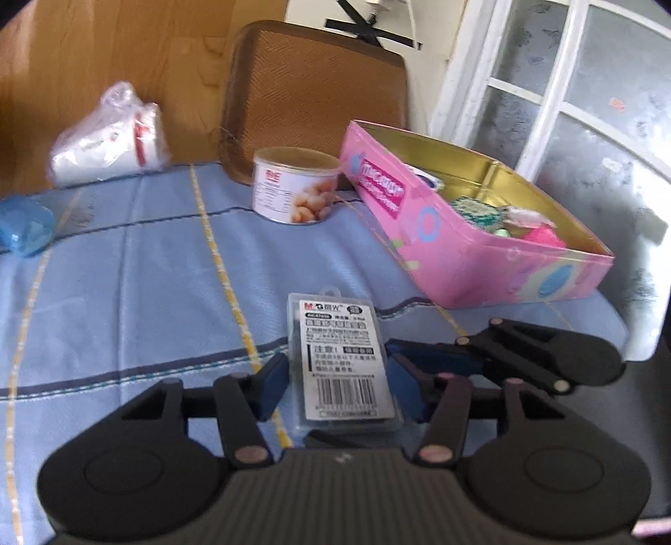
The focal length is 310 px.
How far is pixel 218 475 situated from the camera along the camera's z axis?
50 millimetres

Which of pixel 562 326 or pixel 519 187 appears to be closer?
pixel 562 326

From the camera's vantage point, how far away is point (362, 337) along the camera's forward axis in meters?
0.18

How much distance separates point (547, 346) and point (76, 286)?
308 mm

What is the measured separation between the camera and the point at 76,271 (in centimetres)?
17.4

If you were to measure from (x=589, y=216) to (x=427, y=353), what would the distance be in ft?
1.69

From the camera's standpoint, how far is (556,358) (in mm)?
132

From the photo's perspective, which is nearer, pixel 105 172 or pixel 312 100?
pixel 105 172

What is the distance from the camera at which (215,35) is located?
0.33m

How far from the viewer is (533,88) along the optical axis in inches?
18.25

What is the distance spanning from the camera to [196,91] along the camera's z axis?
14.90 inches

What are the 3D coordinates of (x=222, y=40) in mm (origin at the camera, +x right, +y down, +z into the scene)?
(-185, -382, 341)

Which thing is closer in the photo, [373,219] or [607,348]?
[607,348]

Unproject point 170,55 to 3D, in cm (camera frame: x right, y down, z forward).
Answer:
(-25.8, -34.7, 31.4)

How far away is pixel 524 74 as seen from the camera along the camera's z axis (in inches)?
18.46

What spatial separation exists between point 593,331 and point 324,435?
34.1 centimetres

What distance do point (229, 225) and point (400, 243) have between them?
15.8 centimetres

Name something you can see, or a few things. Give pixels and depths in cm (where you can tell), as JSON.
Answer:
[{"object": "blue pouch", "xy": [25, 229]}, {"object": "small food can", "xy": [294, 191], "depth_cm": 26.7}, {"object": "blue tablecloth", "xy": [147, 273], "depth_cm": 19.4}, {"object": "barcode label", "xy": [340, 361], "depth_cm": 16.7}, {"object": "pink tin box", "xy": [482, 247], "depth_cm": 20.7}]
